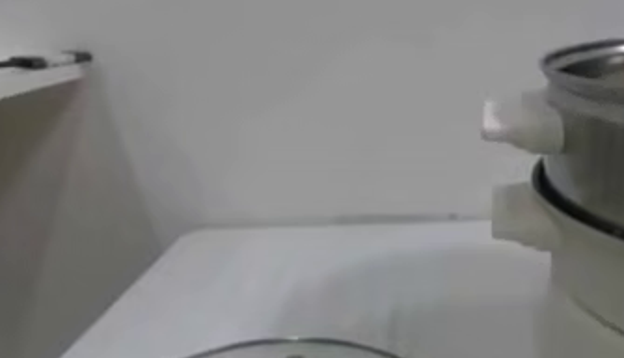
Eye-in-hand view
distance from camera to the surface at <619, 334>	302 millimetres
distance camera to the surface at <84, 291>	841 millimetres
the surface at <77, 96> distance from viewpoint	767 millimetres
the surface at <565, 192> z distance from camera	332 millimetres
